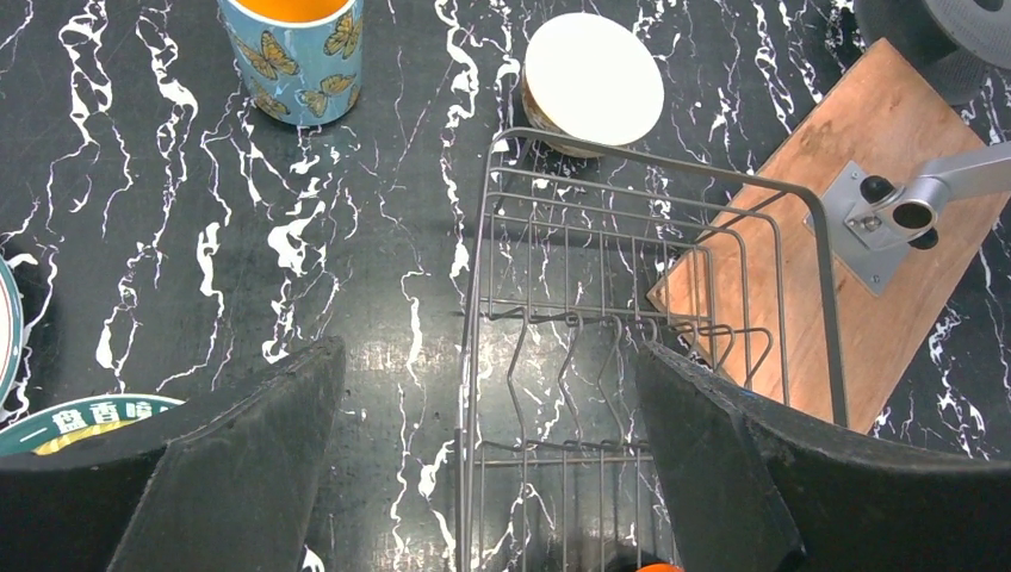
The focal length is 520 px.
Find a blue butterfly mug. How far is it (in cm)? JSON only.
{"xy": [296, 36], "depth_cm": 29.3}
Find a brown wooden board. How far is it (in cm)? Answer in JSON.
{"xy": [882, 124], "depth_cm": 53.2}
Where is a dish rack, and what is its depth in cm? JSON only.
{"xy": [581, 238], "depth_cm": 43.1}
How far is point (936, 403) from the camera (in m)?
0.484
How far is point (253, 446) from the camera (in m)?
0.094
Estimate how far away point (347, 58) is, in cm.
33.7
